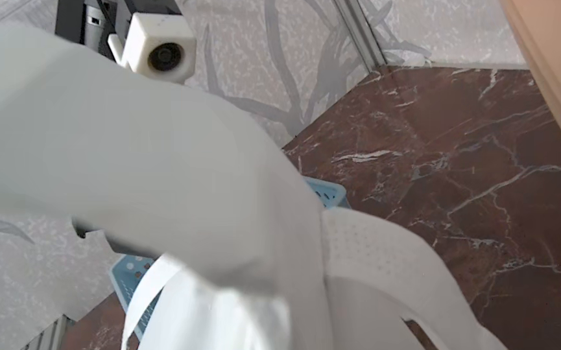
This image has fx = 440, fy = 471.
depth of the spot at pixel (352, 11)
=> 819 mm.
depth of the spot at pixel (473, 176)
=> 425 mm.
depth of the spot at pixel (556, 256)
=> 304 mm.
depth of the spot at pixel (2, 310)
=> 749 mm.
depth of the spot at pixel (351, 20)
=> 827 mm.
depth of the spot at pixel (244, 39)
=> 795 mm.
